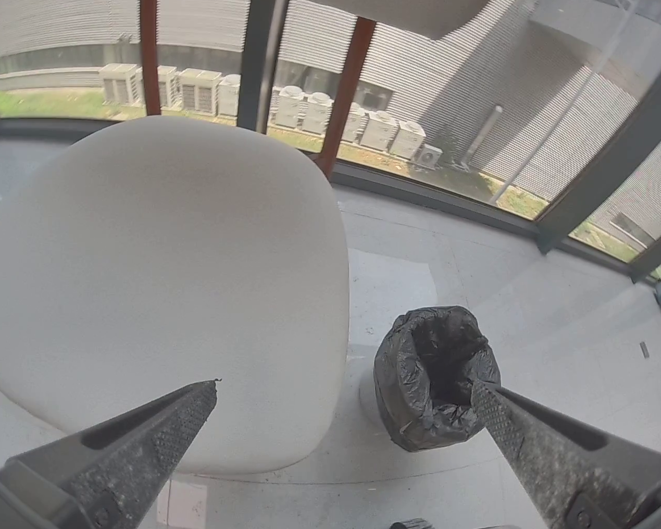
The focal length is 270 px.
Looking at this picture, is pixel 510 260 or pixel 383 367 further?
pixel 510 260

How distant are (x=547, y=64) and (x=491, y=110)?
281mm

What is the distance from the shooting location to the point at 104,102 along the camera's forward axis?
2.494 feet

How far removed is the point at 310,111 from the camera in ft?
2.834

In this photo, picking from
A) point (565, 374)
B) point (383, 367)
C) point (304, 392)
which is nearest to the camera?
point (304, 392)

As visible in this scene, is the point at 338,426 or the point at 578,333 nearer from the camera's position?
the point at 338,426

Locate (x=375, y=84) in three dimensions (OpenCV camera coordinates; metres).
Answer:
(0.147, -0.591, 0.783)

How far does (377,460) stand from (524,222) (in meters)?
1.305

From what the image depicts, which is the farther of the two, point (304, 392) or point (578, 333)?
point (578, 333)

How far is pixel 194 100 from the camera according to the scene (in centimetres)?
78.8

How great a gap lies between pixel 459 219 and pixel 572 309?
75.8cm

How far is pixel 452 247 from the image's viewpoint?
102.1 cm

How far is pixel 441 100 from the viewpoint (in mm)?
812

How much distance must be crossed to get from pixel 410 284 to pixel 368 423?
44.5 cm

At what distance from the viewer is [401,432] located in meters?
0.373

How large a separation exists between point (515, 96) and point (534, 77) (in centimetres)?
10.1

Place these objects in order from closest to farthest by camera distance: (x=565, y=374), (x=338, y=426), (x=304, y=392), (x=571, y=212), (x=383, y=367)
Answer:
(x=304, y=392)
(x=383, y=367)
(x=338, y=426)
(x=565, y=374)
(x=571, y=212)

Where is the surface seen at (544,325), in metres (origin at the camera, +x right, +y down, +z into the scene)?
(0.886, 0.259, 0.932)

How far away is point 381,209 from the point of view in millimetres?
1022

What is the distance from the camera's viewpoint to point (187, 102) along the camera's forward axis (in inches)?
31.16

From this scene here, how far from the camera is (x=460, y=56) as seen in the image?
683mm

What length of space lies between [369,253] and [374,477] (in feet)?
2.047

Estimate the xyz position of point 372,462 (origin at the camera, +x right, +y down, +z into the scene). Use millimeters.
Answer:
(91, 434, 514)
